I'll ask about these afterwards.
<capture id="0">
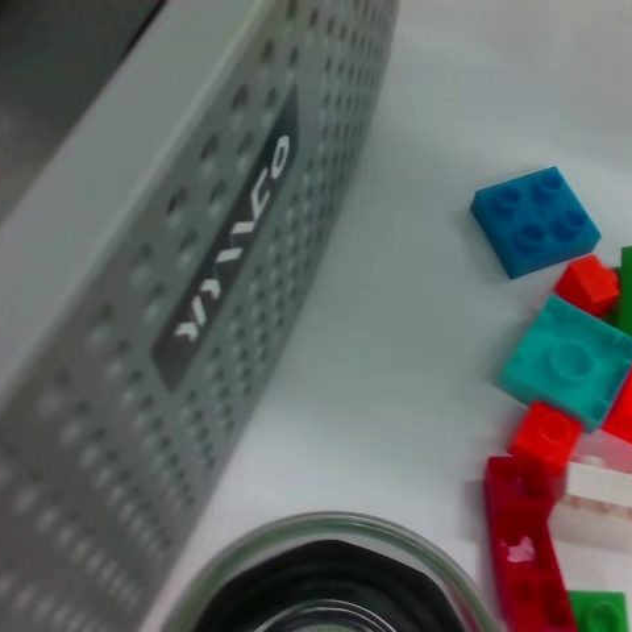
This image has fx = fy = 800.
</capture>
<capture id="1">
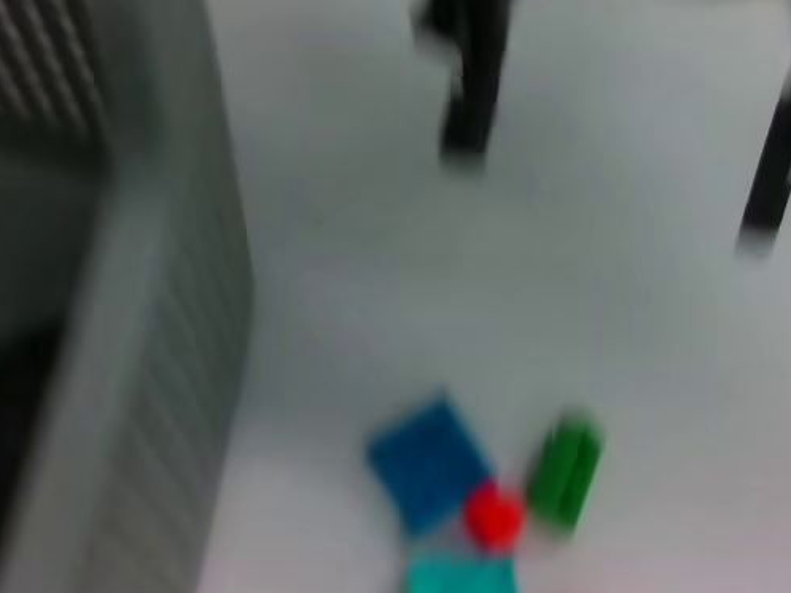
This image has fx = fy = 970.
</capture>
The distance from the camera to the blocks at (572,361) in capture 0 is 23.8 cm.
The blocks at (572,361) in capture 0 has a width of 3.1 cm.
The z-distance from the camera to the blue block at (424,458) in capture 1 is 30.8 cm.
